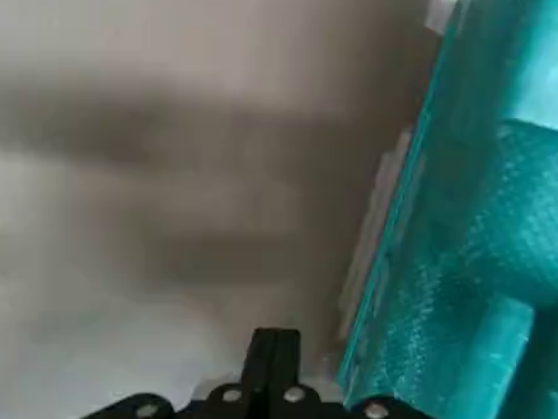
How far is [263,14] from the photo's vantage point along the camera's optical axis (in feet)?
0.811

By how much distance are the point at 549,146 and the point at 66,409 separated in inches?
10.19

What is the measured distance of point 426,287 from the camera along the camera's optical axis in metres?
0.169

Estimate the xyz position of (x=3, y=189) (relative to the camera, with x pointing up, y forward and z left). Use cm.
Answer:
(0.8, 21.2, 11.6)

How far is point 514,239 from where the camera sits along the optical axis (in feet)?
0.483

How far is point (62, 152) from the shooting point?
0.219 meters

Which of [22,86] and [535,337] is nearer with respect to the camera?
[535,337]

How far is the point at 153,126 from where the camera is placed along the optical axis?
0.237 m

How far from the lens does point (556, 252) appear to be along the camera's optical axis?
144 mm

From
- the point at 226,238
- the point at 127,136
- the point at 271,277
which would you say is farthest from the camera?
the point at 271,277

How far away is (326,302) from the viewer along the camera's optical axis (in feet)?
1.149

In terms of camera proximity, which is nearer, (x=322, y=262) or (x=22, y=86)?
(x=22, y=86)

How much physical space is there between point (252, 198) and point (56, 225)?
10.3cm

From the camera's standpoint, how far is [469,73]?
18.9 centimetres

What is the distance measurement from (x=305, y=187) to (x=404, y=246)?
0.344 feet

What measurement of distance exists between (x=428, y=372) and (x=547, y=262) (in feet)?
0.181

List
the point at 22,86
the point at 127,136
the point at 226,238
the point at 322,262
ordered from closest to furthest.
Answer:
the point at 22,86
the point at 127,136
the point at 226,238
the point at 322,262

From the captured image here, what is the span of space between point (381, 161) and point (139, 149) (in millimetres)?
166

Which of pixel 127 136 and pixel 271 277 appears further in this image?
pixel 271 277

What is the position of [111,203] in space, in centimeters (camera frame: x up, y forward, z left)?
(0.3, 23.9, 8.0)

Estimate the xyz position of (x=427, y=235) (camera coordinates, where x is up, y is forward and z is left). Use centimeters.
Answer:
(-1.0, 18.0, -5.5)

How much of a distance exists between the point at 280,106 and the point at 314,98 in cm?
2.4

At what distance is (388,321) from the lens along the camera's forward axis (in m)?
0.194
